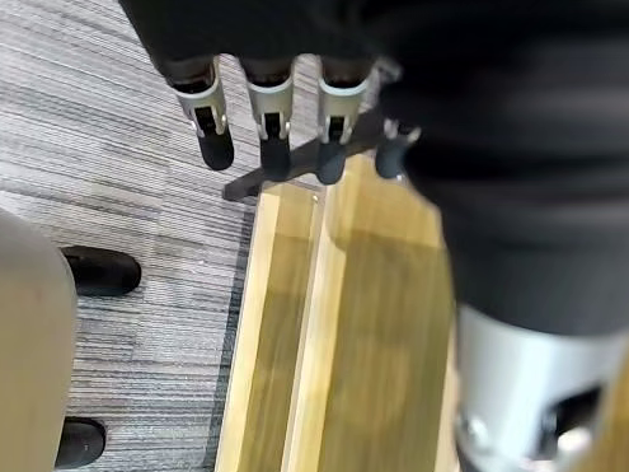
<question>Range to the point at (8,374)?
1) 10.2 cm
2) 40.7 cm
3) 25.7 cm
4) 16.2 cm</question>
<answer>4</answer>
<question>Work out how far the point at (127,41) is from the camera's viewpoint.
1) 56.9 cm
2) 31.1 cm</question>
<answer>1</answer>
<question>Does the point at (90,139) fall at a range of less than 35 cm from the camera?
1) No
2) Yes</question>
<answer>1</answer>
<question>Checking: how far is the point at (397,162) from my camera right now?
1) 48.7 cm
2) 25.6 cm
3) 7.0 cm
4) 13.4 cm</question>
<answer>4</answer>
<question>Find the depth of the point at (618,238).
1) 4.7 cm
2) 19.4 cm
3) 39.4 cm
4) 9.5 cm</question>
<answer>1</answer>
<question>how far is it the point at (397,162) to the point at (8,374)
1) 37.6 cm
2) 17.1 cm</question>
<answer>2</answer>
